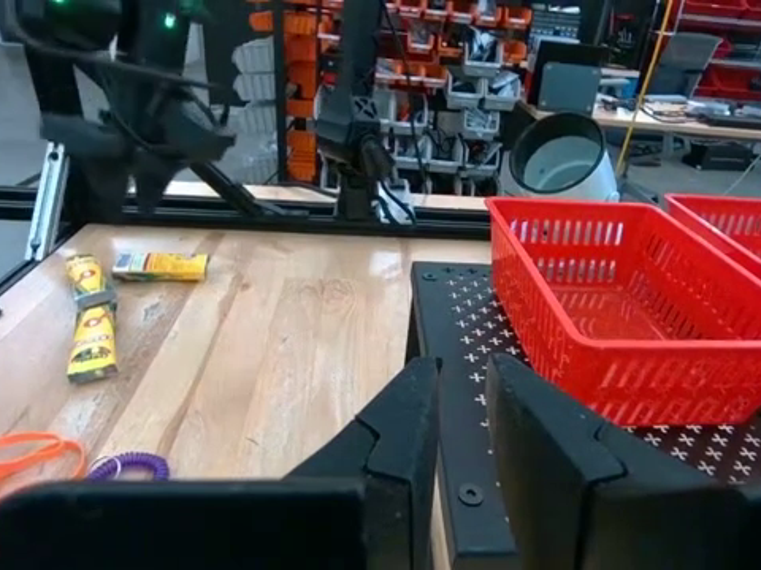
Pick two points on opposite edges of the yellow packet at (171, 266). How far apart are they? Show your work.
Physical size ≈ 10.4 cm
Opposite edges: (114, 266), (206, 266)
Apparent size = 206 - 114 = 92 px
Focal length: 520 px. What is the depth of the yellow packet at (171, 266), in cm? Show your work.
Depth = focal length × physical size / apparent size = 520 × 10.4 / 92 = 58.8 cm
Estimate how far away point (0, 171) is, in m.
2.610
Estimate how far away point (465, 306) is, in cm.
31.1
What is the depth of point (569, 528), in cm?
6.4
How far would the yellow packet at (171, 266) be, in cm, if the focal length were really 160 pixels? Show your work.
Depth = focal length × physical size / apparent size = 160 × 10.4 / 92 = 18.1 cm
